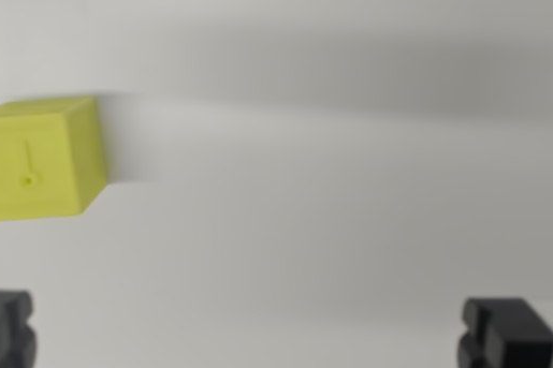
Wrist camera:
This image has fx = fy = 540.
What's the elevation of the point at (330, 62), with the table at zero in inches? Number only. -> 0.0
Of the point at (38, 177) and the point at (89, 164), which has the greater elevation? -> point at (38, 177)
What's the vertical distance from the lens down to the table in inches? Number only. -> 12.4
